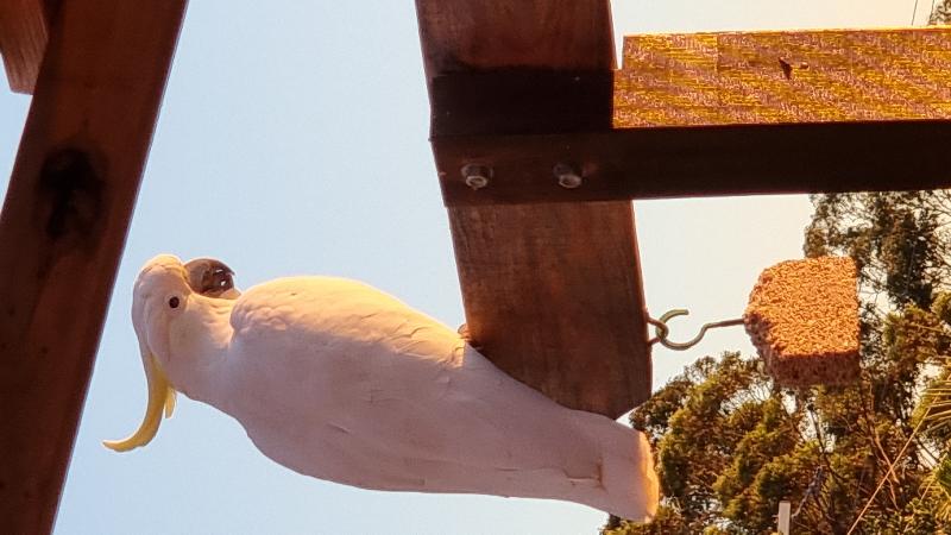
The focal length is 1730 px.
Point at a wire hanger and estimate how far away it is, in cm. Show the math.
Location: (686, 345)
Edges: (654, 332), (742, 323)
Size in the image = √((742 - 654)² + (332 - 323)²) = 88 px
Physical size ≈ 7.0 cm
Distance from the camera = focal length · physical size / size in the image = 1730 · 7.0 / 88 = 137.6 cm
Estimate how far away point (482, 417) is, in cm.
134.7
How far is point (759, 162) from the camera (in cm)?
120.9
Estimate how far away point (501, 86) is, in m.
1.24
